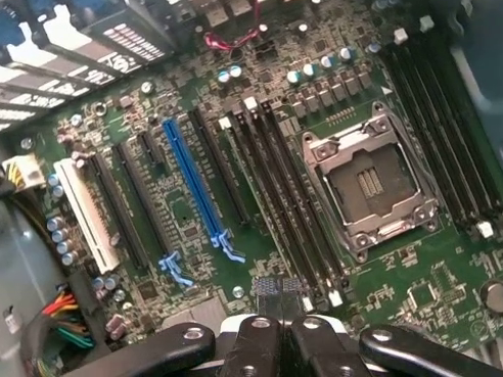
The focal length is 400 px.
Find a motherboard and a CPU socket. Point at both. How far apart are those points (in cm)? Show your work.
Motherboard: at (315, 162), depth ≈ 29.5 cm
CPU socket: at (369, 175), depth ≈ 29.5 cm
Gap across the image ≈ 4.1 cm
Depth gap = 29.5 - 29.5 = 0.0 cm
Distance = √(gap across the image² + depth gap²) = √(4.1² + 0.0²) = 4.1 cm
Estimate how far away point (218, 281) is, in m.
0.299
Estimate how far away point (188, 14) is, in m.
0.273
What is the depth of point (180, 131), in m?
0.297
